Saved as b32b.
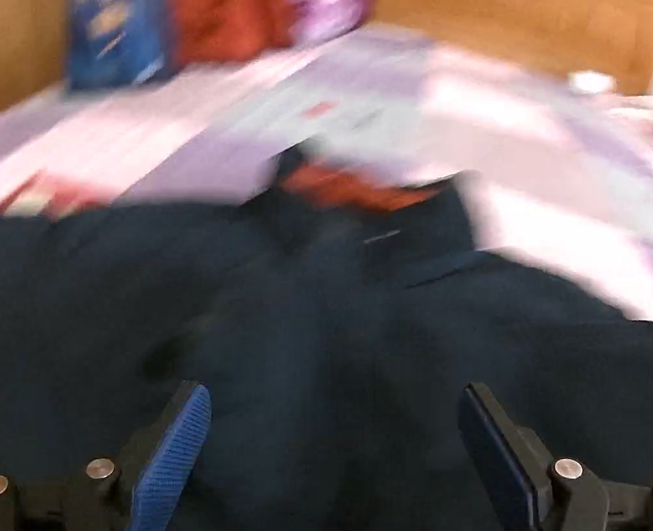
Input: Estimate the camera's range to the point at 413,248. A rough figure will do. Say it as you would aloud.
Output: Thirty centimetres
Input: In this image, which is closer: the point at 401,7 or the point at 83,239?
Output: The point at 83,239
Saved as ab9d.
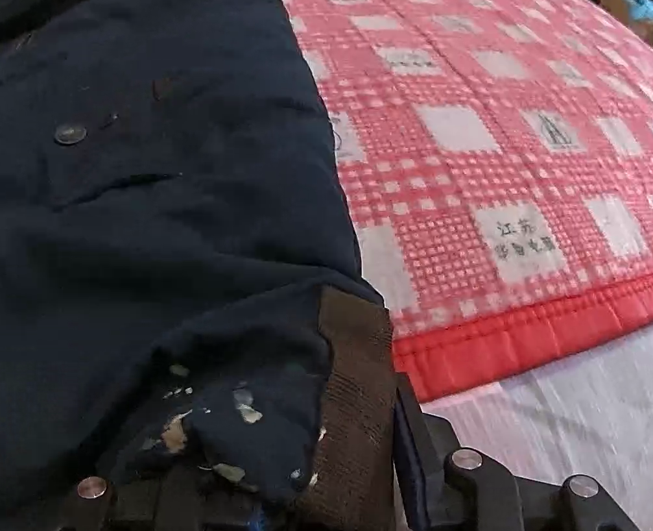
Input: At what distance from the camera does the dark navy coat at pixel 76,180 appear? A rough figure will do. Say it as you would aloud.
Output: Fifteen centimetres
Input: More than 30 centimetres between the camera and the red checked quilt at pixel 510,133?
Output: No
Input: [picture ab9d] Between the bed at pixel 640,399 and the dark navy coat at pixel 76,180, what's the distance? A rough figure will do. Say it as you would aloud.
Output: Twenty-eight centimetres
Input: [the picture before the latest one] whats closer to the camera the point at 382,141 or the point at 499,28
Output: The point at 382,141
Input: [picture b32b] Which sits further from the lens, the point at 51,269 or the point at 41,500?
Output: The point at 51,269
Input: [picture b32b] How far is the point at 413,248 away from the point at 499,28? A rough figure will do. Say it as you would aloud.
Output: One hundred fifty centimetres
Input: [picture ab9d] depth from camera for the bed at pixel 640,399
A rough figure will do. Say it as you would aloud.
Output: Thirteen centimetres
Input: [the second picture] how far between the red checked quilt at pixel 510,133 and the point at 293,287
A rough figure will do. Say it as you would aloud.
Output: Seventeen centimetres
